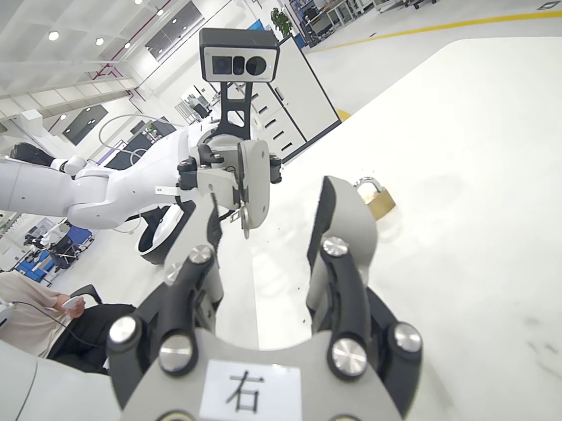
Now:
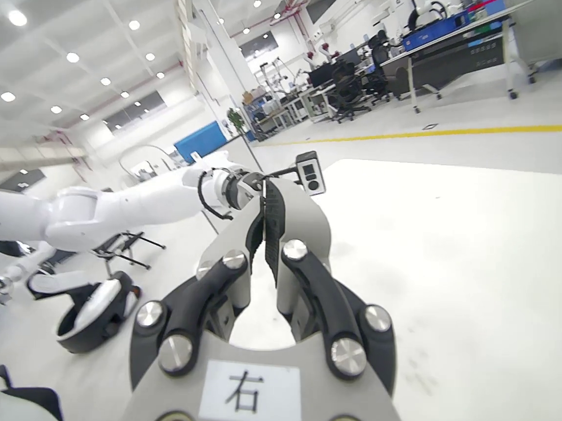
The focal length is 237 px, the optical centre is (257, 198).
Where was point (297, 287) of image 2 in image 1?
on the gripper
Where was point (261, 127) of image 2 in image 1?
[312, 28]
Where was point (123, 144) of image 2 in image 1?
[169, 70]
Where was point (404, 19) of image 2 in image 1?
out of view
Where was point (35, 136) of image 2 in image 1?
[88, 72]
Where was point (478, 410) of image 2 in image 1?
out of view
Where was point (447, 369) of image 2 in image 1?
out of view
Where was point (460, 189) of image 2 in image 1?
out of view
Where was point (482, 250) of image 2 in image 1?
out of view
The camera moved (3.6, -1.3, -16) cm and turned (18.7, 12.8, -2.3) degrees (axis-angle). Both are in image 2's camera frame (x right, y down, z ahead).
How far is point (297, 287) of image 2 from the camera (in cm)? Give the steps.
Same point in image 1: it moves with the camera, so can't triangulate
Depth ~ 8.4 cm
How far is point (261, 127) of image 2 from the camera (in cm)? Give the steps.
Same point in image 1: (312, 28)
Lens distortion: too large to triangulate
Depth ~ 651.6 cm
